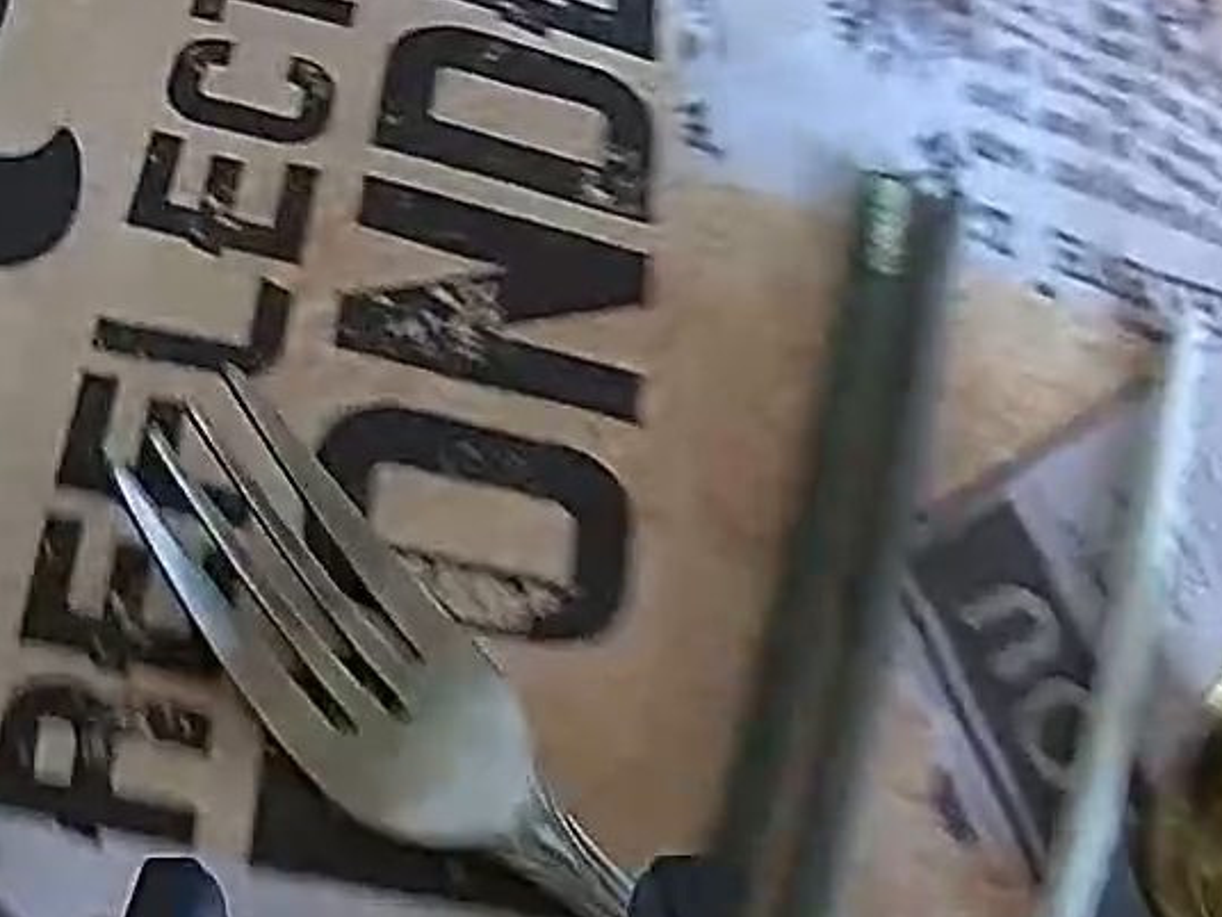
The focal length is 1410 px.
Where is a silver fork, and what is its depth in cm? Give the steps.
Location: (345, 651)
Edge pixels: (143, 426), (569, 914)
Apparent span = √((569 − 143)² + (914 − 426)²) = 648 px
Physical span ≈ 7.3 cm
Distance = focal length × physical span / apparent span = 1410 × 7.3 / 648 = 15.9 cm
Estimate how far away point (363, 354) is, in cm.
17.0
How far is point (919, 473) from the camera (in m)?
0.188
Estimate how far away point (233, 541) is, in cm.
15.7
